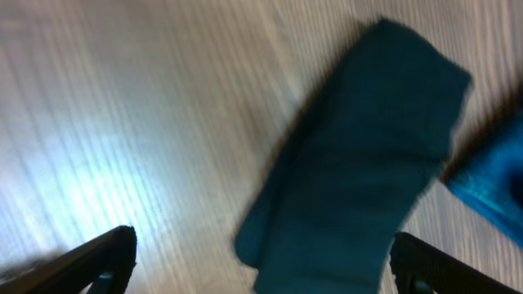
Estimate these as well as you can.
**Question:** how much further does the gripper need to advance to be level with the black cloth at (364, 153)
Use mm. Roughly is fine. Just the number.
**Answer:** 76

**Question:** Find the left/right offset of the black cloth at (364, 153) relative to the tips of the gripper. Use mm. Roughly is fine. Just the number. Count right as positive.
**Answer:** +64

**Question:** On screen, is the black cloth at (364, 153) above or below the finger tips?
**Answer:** above

